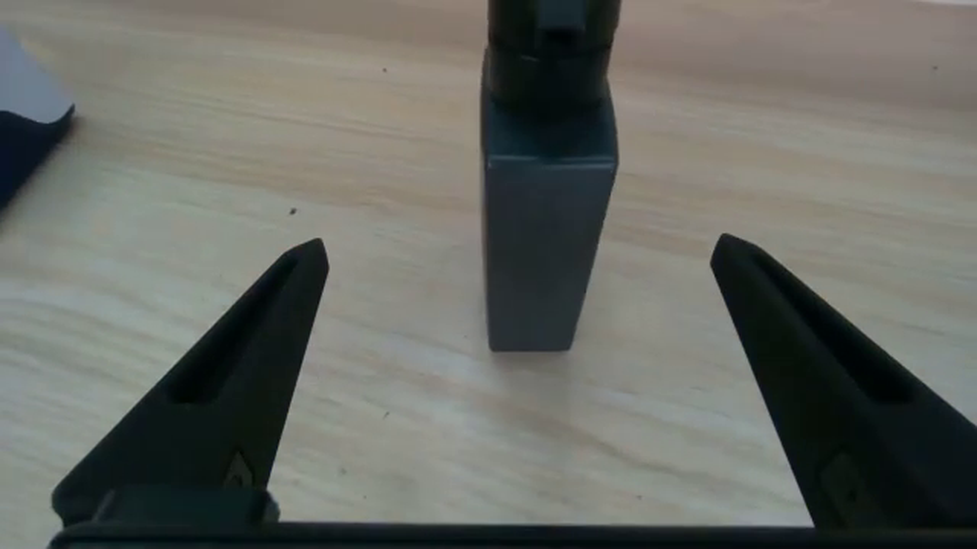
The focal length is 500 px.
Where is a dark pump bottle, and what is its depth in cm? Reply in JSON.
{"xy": [547, 109], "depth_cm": 12.3}
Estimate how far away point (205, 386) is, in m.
0.08
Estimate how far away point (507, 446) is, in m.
0.18
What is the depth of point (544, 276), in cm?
15.5
